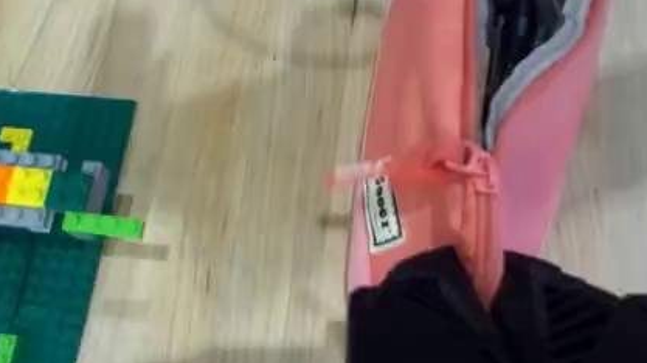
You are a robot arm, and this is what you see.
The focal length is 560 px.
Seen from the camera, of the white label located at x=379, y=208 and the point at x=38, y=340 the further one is the point at x=38, y=340.
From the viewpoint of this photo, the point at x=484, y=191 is 182 mm away.
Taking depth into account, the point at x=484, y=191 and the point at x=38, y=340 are 217 mm apart.
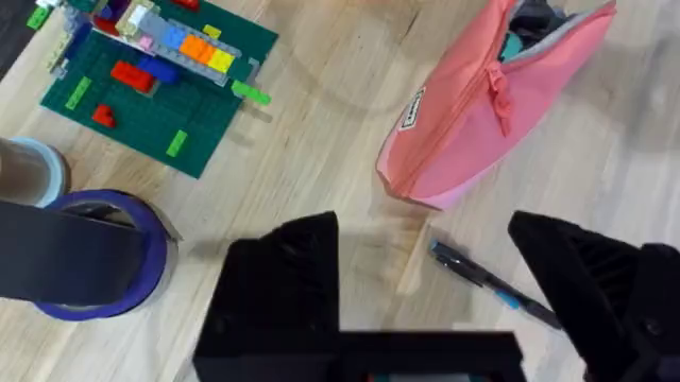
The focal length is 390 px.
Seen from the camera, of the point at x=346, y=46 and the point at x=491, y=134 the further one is the point at x=346, y=46.
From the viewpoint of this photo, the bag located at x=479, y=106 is 286 mm away.
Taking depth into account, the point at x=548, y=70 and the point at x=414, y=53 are 127 mm apart.
